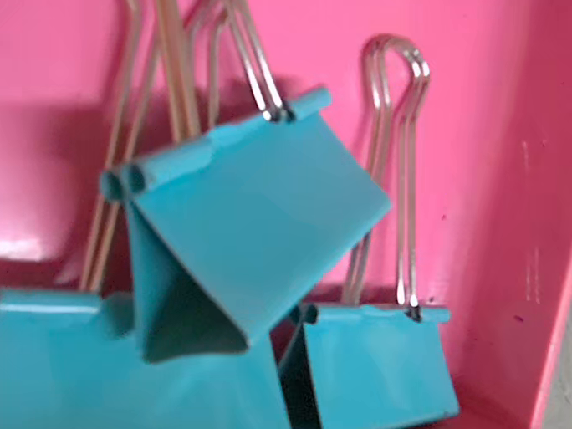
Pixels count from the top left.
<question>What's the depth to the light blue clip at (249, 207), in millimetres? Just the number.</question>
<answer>78</answer>
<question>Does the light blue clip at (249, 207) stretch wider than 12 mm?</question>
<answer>Yes.</answer>
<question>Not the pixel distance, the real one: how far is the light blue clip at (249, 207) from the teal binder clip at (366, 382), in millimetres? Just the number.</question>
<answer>54</answer>
